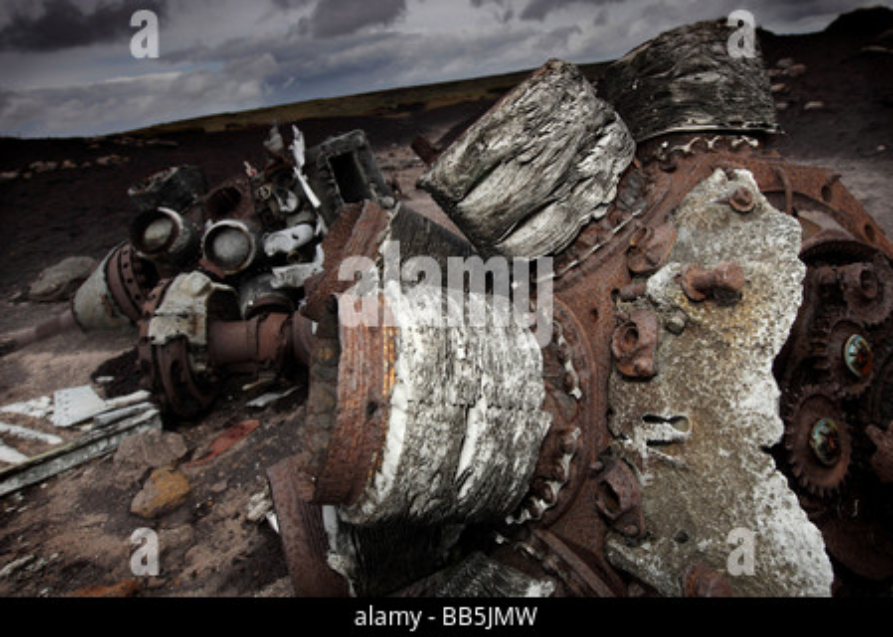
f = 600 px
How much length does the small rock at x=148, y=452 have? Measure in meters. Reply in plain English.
Lengthwise, the small rock at x=148, y=452 comes in at around 0.133 meters.
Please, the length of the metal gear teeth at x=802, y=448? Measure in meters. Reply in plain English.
Based on the photo, the length of the metal gear teeth at x=802, y=448 is estimated at 0.104 meters.
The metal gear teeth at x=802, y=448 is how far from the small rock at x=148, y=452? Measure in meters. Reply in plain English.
The direct distance between the small rock at x=148, y=452 and the metal gear teeth at x=802, y=448 works out to 1.032 meters.
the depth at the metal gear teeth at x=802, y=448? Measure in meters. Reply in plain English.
The camera sees the metal gear teeth at x=802, y=448 at a depth of 0.543 meters.
